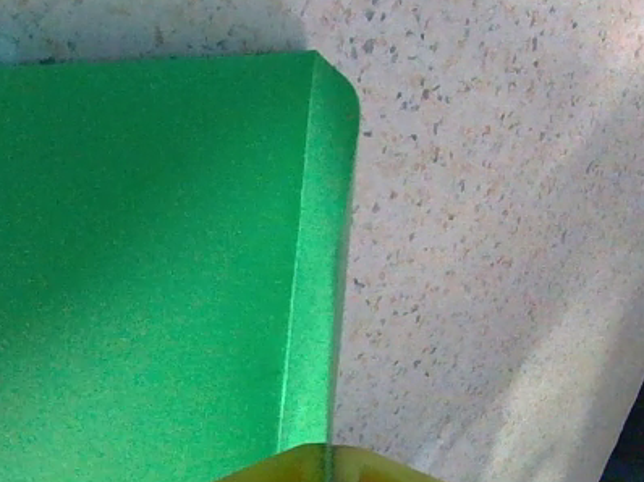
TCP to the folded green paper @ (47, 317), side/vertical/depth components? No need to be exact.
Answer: Left: 5 cm, then up: 2 cm, then forward: 2 cm
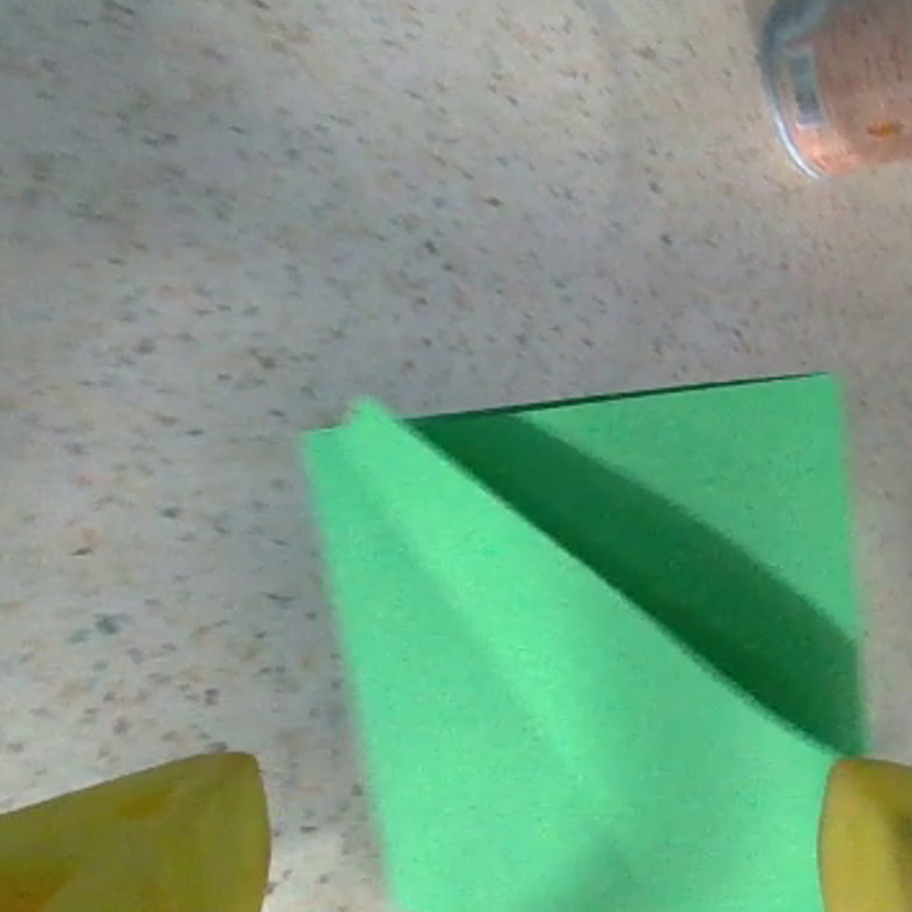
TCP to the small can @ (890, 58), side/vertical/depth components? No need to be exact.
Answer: Right: 12 cm, then up: 3 cm, then forward: 31 cm
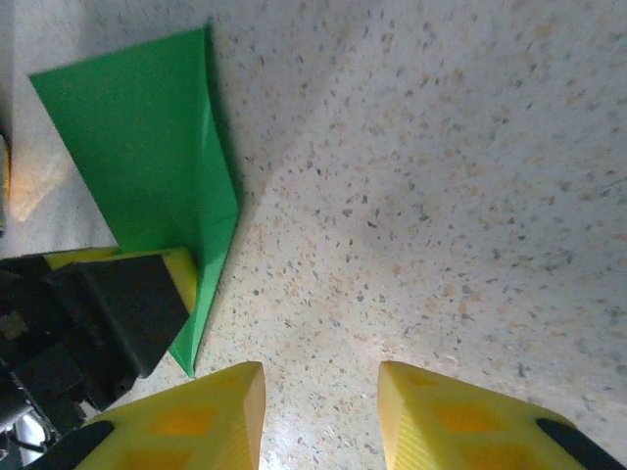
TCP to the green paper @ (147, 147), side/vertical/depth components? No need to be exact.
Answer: Left: 9 cm, then up: 3 cm, then forward: 14 cm
